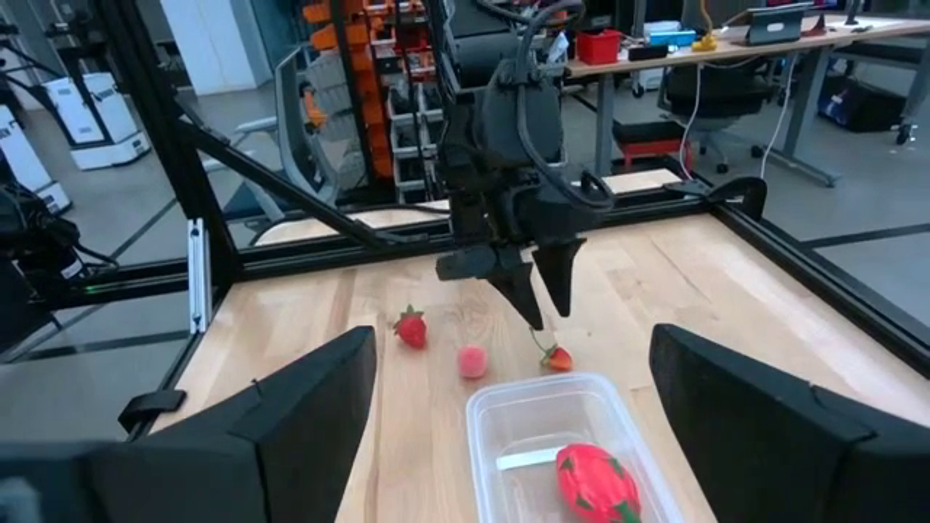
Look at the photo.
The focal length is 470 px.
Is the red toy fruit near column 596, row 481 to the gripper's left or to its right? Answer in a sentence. Relative to my fingers, the red toy fruit near column 596, row 481 is on my right.
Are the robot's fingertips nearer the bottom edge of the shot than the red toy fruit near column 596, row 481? No.
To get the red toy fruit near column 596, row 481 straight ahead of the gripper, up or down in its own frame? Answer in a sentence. To aim directly at the red toy fruit near column 596, row 481, the end effector must shift, in its own frame, down.
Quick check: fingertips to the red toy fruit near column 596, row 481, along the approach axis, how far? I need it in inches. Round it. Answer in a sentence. Along the tool axis, the red toy fruit near column 596, row 481 sits beyond the tool tip by 6 inches.
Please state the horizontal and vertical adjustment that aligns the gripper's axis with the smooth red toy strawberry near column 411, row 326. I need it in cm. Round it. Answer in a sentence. Aligning the claw with the smooth red toy strawberry near column 411, row 326 in the gripper's frame takes 7 centimetres left and 19 centimetres down.
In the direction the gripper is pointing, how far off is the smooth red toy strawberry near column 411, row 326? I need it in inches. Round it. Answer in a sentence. For the fingertips to be even with the smooth red toy strawberry near column 411, row 326, the arm must advance 14 inches.
